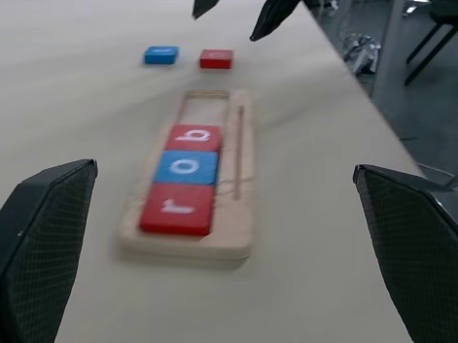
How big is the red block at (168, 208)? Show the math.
True size ≈ 3.0 cm
Opposite edges: (144, 207), (212, 211)
Apparent size = √((212 - 144)² + (211 - 207)²) = 68 px
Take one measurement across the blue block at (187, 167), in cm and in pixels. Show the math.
True size ≈ 3.0 cm
Opposite edges: (158, 166), (216, 168)
Apparent size = √((216 - 158)² + (168 - 166)²) = 58 px
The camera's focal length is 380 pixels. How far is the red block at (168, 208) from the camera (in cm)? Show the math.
Distance from the camera = focal length × true size / apparent size = 380 × 3.0 / 68 = 16.8 cm
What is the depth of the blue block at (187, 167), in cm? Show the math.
Distance from the camera = focal length × true size / apparent size = 380 × 3.0 / 58 = 19.7 cm
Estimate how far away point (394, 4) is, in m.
1.40
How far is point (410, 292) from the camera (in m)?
0.07
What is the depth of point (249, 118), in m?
0.25
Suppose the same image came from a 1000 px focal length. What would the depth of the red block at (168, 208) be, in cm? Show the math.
Distance from the camera = focal length × true size / apparent size = 1000 × 3.0 / 68 = 44.1 cm
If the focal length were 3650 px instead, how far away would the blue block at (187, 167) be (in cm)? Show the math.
Distance from the camera = focal length × true size / apparent size = 3650 × 3.0 / 58 = 188.8 cm
